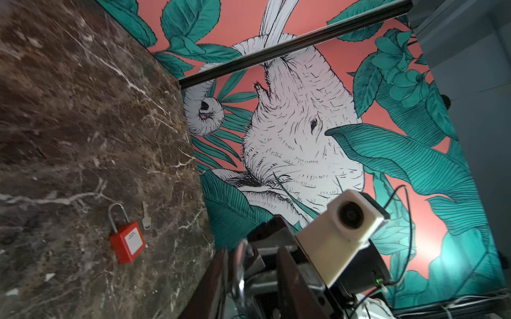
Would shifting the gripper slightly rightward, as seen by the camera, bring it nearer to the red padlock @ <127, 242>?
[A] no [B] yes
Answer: [A]
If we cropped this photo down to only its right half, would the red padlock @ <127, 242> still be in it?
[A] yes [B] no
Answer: [B]
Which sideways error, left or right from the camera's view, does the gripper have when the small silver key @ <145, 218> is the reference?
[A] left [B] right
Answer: [B]
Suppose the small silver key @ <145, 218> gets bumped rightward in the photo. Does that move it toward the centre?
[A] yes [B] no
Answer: [A]
